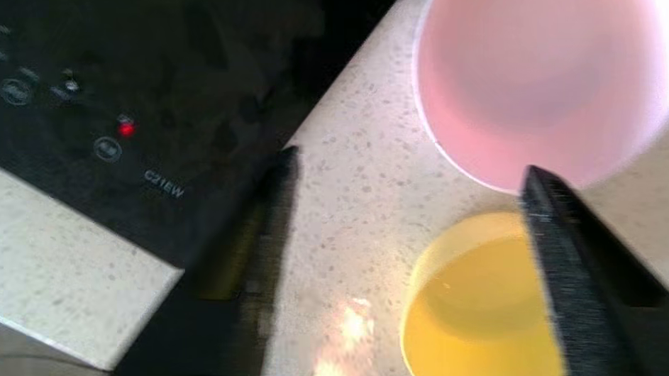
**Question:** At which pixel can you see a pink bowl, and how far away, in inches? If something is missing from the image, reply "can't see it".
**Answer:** (551,47), 9 inches

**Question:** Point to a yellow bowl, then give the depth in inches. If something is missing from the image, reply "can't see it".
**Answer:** (473,324), 11 inches

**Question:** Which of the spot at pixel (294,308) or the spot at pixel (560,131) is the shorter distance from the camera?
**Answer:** The spot at pixel (560,131)

